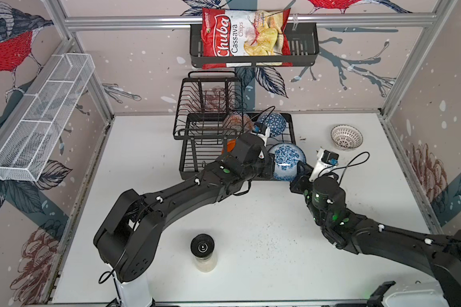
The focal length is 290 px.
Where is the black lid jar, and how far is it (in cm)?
(202, 245), 76.1 cm
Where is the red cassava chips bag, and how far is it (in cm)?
(262, 45), 90.6 cm
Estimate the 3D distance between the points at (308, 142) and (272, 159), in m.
0.43
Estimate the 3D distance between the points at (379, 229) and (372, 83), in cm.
79.5
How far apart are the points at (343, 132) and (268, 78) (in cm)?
36.5
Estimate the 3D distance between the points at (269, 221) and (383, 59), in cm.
74.5
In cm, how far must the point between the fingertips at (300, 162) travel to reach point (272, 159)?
13.4
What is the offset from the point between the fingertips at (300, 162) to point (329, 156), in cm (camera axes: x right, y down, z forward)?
4.1, -2.5, -13.4
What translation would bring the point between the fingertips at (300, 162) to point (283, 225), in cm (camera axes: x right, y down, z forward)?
-4.1, 20.5, 5.9
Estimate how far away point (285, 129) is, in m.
1.14
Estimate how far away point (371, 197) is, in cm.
98.8
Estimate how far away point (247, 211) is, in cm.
95.4
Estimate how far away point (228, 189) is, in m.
0.65
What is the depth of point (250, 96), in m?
1.24
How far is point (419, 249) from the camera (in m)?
0.49
